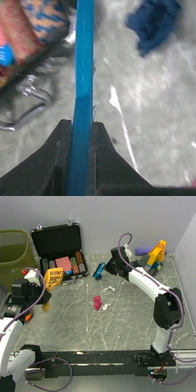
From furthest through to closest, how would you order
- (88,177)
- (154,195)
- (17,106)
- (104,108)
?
(17,106), (104,108), (88,177), (154,195)

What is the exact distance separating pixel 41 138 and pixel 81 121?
0.302 meters

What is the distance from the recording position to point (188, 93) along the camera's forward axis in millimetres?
296

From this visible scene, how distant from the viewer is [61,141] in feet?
0.373

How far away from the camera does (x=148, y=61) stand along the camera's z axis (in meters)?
0.314

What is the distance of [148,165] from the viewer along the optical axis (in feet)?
1.098

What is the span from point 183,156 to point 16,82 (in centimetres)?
19.6

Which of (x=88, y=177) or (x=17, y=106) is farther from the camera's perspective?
(x=17, y=106)

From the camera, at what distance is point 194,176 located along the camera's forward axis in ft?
1.008

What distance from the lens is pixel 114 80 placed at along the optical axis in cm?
34.2

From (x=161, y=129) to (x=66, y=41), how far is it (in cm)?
12.5

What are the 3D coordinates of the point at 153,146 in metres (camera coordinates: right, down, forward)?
(0.054, 0.047, 0.328)

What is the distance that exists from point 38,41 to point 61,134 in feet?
0.790

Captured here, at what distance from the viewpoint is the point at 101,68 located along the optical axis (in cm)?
34.9

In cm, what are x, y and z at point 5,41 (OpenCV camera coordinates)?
(-11.0, -6.8, 39.3)

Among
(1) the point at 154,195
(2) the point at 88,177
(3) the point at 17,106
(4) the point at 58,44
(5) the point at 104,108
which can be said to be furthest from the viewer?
(3) the point at 17,106

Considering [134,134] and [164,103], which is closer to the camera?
[164,103]

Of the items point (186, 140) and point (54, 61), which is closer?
point (186, 140)

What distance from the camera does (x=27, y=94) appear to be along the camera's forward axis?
376 millimetres

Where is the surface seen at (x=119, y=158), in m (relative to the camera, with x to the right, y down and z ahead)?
(0.006, 0.017, 0.099)

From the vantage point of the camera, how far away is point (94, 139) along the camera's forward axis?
0.115 m

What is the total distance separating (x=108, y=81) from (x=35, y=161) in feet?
0.839

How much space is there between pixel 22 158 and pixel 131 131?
0.185 metres
